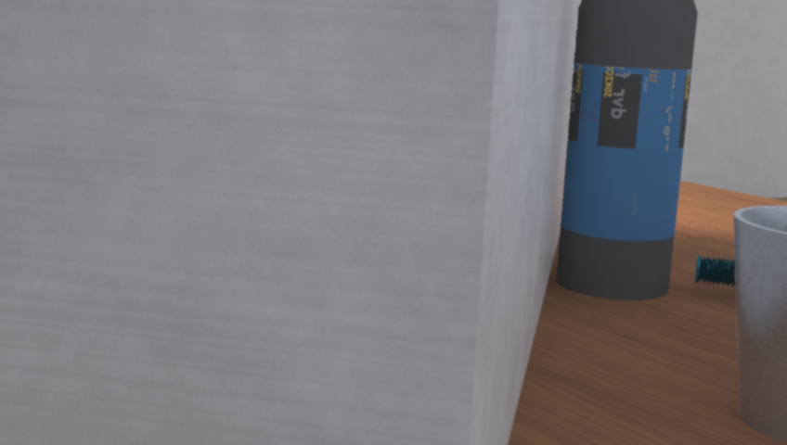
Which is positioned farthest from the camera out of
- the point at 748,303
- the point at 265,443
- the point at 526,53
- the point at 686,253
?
the point at 686,253

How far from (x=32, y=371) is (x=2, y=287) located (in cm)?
2.6

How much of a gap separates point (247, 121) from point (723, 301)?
1.600 feet

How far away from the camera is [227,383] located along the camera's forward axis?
29.5 cm

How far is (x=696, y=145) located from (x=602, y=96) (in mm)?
4523

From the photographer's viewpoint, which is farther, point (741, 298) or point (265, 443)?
point (741, 298)

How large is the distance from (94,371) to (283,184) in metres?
0.082

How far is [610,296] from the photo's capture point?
678 millimetres

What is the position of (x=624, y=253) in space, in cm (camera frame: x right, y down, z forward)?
(14.9, 2.0, 67.1)

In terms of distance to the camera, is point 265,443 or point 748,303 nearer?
point 265,443

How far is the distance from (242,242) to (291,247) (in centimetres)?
1.4

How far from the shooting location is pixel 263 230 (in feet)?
0.931

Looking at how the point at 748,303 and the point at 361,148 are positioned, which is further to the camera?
the point at 748,303

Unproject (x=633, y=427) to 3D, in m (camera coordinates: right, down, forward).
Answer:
(0.108, 0.093, 0.468)

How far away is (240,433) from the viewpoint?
0.297 m

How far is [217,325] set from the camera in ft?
0.958

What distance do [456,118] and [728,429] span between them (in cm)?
27.3

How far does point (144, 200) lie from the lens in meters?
0.289

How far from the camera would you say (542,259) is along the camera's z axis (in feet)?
2.000

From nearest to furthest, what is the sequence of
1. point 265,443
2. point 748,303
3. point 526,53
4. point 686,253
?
point 265,443, point 526,53, point 748,303, point 686,253

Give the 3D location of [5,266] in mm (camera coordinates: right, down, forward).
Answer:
(-113, 13, 302)

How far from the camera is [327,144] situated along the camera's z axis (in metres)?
0.275

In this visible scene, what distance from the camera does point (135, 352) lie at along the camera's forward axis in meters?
0.299
